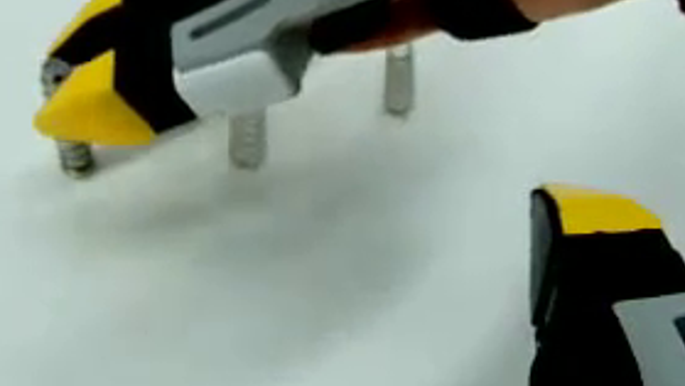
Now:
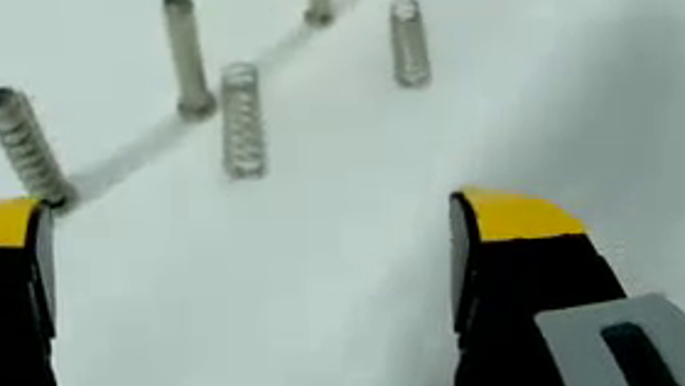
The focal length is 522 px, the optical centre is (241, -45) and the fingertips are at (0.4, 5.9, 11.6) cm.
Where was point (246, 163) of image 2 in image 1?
[248, 156]
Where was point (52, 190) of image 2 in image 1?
[76, 156]
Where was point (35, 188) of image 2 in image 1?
[61, 152]
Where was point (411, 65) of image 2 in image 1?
[398, 95]
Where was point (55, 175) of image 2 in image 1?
[80, 145]
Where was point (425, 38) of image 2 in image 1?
[414, 74]
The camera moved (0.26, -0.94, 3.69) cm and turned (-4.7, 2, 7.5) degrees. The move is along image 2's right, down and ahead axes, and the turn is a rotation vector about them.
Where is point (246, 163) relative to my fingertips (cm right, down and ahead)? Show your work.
In image 1: (248, 156)
Lens distortion: small
Without the rotation = (248, 156) rotated by (4.7, -2, -7.5) degrees = (253, 107)
Parallax in y = 107 - 163 = -56 px
Pixels from centre = 107 - (-45) = 152 px
Depth = (focal length * move down - pixels from centre * move ahead) / parallax = (522 * (-0.94) - 152 * 3.69) / (-56) = (-490.68 - 560.88) / (-56) = -1051.56 / (-56) = 18.8 cm
Right of the camera ≈ 0.2 cm
Down from the camera ≈ 7.9 cm
From the fingertips = (right, down, depth) - fingertips = (0.2, 7.9, 18.8) - (0.4, 5.9, 11.6) = (-0.2, 2.0, 7.2) cm
If I closed now, would that point be between the fingertips? no
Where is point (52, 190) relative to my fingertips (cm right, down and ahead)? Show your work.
In image 1: (76, 156)
Lens distortion: too large to triangulate
Depth by eye ≈ 16.8 cm
Right of the camera ≈ -6.9 cm
Down from the camera ≈ 8.6 cm
From the fingertips = (right, down, depth) - fingertips = (-6.9, 8.6, 16.8) - (0.4, 5.9, 11.6) = (-7.3, 2.7, 5.2) cm
If I closed now, would that point be between the fingertips? no
